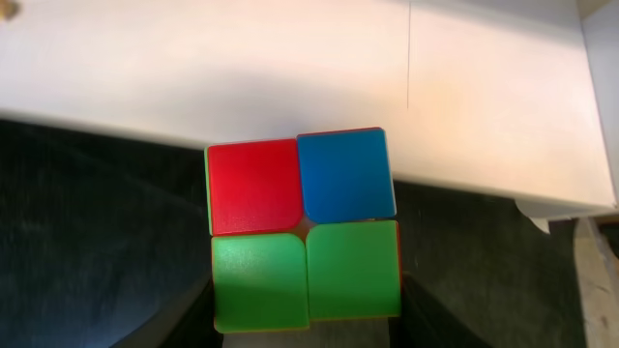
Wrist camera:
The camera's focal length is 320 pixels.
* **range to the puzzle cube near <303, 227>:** 0.084 m
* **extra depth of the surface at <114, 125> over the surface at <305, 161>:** 0.098 m
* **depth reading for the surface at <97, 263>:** 0.237 m
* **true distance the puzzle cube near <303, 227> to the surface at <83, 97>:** 0.176 m
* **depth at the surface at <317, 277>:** 0.080 m
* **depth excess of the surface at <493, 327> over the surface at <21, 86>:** 0.109 m
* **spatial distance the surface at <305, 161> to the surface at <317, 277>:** 0.030 m
